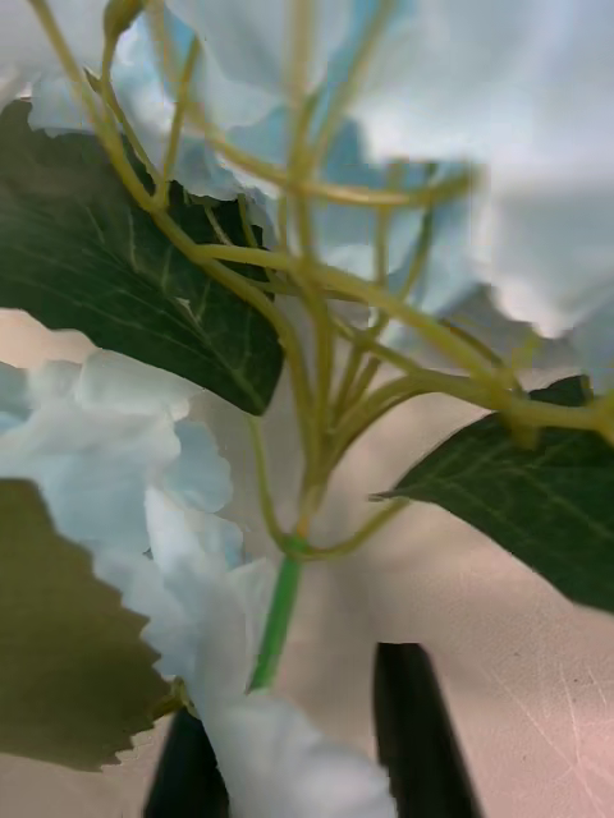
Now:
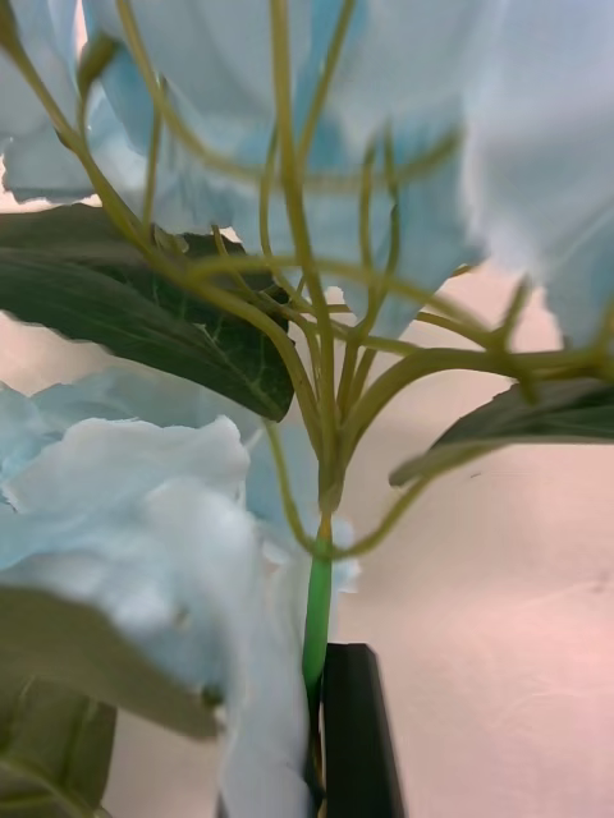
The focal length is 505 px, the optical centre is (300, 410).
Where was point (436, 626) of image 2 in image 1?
out of view
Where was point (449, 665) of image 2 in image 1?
out of view
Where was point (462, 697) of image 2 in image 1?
out of view
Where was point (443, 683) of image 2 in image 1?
out of view
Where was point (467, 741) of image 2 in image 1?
out of view
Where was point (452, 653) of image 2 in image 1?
out of view
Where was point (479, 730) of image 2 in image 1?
out of view
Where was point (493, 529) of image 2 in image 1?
out of view
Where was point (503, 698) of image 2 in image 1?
out of view
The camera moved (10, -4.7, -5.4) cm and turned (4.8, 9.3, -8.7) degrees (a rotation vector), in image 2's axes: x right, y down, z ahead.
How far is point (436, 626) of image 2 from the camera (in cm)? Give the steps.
Same point in image 1: out of view, so can't triangulate
Depth ≈ 15.6 cm
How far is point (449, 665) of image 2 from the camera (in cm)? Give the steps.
Same point in image 1: out of view, so can't triangulate
Depth ≈ 15.5 cm
